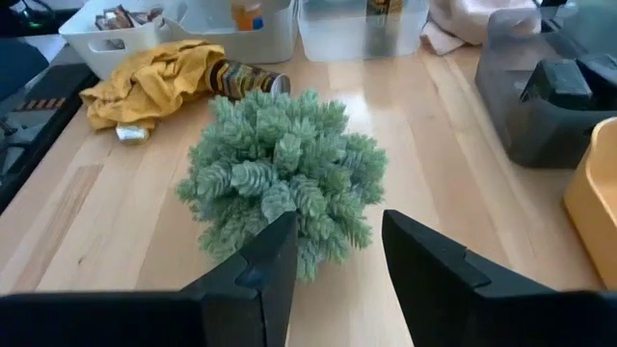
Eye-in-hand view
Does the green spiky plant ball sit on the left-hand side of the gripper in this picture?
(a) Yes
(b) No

(a) Yes

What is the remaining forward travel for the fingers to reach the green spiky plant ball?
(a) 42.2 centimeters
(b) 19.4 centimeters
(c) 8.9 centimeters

(c) 8.9 centimeters

